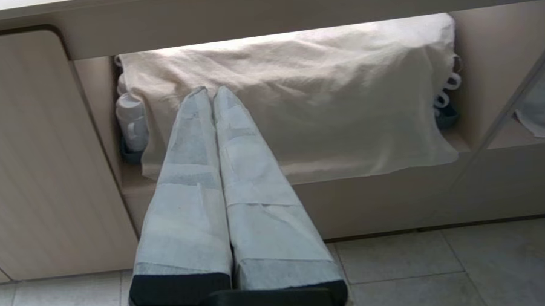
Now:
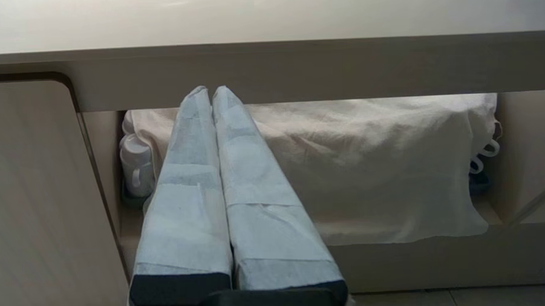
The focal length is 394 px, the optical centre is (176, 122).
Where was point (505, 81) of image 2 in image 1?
[430, 1]
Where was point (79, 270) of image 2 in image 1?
[89, 221]
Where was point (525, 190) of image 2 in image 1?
[486, 115]
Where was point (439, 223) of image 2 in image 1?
[411, 154]
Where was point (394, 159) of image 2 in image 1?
[363, 97]
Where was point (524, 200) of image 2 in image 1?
[486, 125]
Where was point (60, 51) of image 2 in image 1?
[48, 3]
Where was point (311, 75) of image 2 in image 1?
[259, 9]
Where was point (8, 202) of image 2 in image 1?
[20, 151]
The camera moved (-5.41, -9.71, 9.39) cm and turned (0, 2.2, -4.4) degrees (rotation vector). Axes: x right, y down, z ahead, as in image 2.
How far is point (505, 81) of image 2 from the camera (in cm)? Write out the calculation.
Match in image 1: (430, 1)
Lens distortion: small
With the camera's turn undone = (430, 1) rotated by (0, -2.2, 4.4) degrees = (417, 23)
Shift in x = 417 - 505 = -88 px
Pixels from centre = 417 - 176 = 241 px
Depth = (focal length * move right - pixels from centre * move ahead) / shift = (394 * (-5.41) - 241 * 9.39) / (-88) = (-2131.54 - 2262.99) / (-88) = -4394.53 / (-88) = 49.9 cm
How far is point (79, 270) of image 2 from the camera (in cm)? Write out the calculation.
Match in image 1: (89, 221)
Lens distortion: small
With the camera's turn undone = (89, 221) rotated by (0, -2.2, 4.4) degrees = (66, 214)
Shift in y = 214 - 270 = -56 px
Pixels from centre = 214 - 122 = 92 px
Depth = (focal length * move down - pixels from centre * move ahead) / shift = (394 * (-9.71) - 92 * 9.39) / (-56) = (-3825.74 - 863.88) / (-56) = -4689.62 / (-56) = 83.7 cm
